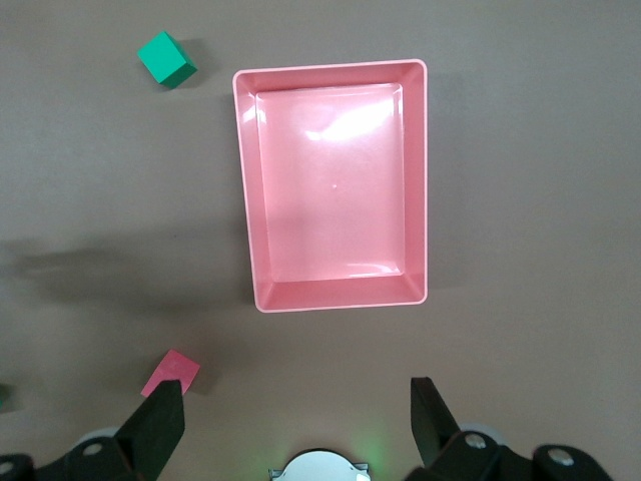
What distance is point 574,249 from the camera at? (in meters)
Looks like 0.626 meters.
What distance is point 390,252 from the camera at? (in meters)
Looks like 0.628 meters.
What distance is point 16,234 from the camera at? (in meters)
Looks like 0.627 meters.
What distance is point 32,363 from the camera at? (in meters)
Looks like 0.682 meters.
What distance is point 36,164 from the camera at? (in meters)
Looks like 0.601 meters.
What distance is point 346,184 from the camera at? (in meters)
Looks like 0.604 meters.
